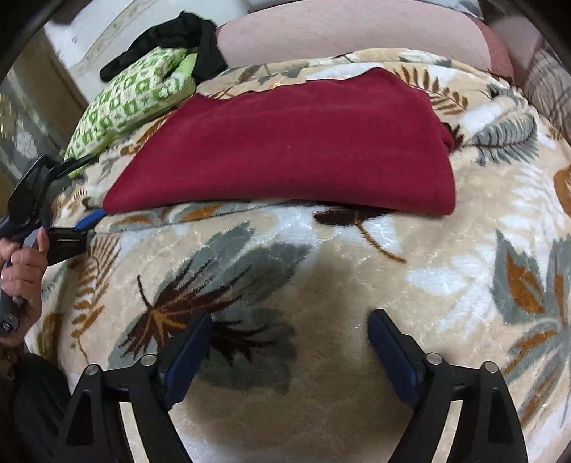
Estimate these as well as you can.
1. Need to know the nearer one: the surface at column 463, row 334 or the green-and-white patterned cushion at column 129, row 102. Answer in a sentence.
Between the surface at column 463, row 334 and the green-and-white patterned cushion at column 129, row 102, the one that comes first in depth is the surface at column 463, row 334.
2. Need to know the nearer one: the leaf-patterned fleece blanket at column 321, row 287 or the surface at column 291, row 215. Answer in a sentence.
Between the leaf-patterned fleece blanket at column 321, row 287 and the surface at column 291, row 215, the one that comes first in depth is the leaf-patterned fleece blanket at column 321, row 287.
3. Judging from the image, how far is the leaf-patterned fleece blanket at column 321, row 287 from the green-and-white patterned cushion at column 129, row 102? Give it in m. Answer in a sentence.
The green-and-white patterned cushion at column 129, row 102 lies at a distance from the leaf-patterned fleece blanket at column 321, row 287 of about 0.569m.
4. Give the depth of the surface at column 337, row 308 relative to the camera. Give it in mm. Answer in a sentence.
From the viewpoint of this photo, the surface at column 337, row 308 is 114mm away.
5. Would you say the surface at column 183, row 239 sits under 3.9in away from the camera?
No
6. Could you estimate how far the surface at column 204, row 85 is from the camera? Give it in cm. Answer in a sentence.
The depth of the surface at column 204, row 85 is 44.2cm.
